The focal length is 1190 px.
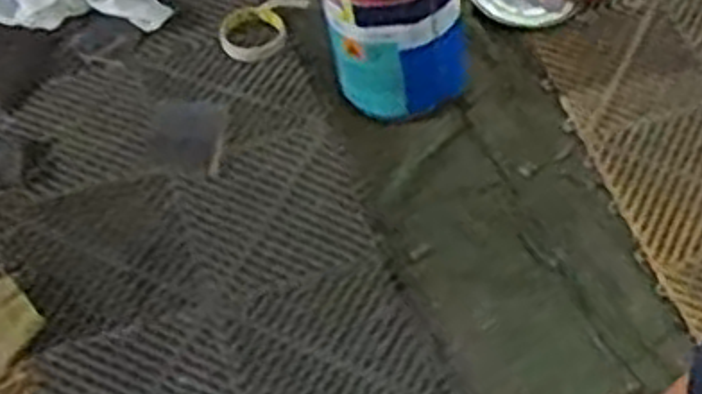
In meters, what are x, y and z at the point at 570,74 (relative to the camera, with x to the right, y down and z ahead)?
(0.288, -0.161, 1.559)

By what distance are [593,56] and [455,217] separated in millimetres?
318

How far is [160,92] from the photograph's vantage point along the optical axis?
1.535m

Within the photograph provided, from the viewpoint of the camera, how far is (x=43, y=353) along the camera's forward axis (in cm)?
128.7

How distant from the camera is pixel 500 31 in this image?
1.602m

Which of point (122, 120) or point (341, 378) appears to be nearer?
point (341, 378)

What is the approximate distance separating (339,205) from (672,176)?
414 millimetres

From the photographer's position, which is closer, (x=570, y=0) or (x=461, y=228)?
(x=461, y=228)

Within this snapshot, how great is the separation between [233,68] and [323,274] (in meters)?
0.340

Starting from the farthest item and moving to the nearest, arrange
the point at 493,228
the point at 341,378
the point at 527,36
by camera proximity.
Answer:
the point at 527,36, the point at 493,228, the point at 341,378

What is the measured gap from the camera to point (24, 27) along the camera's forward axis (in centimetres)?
159.1

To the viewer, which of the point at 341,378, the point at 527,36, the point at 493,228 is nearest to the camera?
the point at 341,378

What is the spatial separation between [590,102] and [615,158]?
0.310 ft

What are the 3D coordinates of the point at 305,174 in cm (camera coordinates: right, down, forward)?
(-5.5, -2.7, 144.6)

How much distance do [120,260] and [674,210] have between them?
2.160 ft

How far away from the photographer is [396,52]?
1.415m

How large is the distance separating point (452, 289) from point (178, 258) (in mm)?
313

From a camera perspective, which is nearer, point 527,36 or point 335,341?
point 335,341

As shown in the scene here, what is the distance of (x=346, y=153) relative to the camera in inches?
57.94

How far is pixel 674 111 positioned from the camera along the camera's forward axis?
1508 millimetres

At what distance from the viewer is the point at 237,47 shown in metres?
1.575

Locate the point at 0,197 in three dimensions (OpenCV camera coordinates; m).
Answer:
(-0.407, 0.001, 1.412)

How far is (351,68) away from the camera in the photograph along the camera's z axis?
145.3 cm
